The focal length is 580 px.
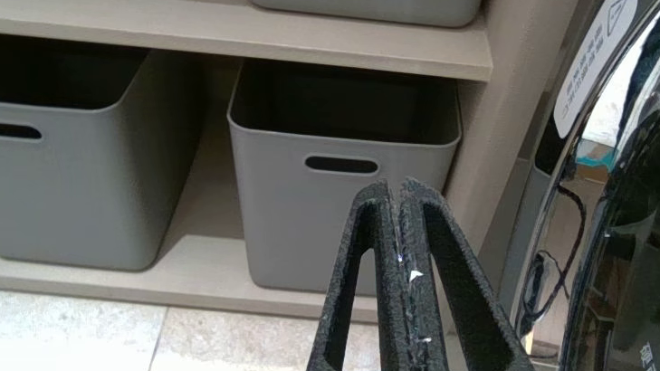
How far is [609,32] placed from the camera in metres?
0.288

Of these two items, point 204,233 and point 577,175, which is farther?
point 204,233

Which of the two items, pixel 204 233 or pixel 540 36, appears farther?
pixel 204 233

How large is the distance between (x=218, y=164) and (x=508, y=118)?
1.893 ft

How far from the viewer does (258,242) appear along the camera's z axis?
29.88 inches

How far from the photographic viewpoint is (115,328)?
797 millimetres

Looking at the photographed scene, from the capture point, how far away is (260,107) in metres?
0.745

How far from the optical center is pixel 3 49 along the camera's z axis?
0.783 m

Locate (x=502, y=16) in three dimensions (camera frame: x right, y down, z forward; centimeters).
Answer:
(15.1, -14.8, 51.6)

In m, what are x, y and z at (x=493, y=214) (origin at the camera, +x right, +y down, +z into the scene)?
(0.166, 0.029, 0.588)

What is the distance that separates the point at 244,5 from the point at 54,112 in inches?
9.11

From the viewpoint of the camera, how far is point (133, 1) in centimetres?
57.6

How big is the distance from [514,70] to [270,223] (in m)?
0.368

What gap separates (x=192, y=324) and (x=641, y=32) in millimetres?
694

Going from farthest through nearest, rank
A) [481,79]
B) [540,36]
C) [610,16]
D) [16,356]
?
[16,356] > [481,79] > [540,36] > [610,16]

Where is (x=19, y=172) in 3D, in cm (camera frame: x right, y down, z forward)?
(-36.3, -1.5, 69.3)

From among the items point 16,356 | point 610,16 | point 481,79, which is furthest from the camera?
point 16,356

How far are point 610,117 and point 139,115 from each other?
545 mm

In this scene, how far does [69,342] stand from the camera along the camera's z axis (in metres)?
0.779

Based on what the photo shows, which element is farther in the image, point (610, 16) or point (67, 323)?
point (67, 323)

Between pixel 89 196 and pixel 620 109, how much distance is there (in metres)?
0.621

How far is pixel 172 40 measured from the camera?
545mm

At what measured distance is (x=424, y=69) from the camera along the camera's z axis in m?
0.545
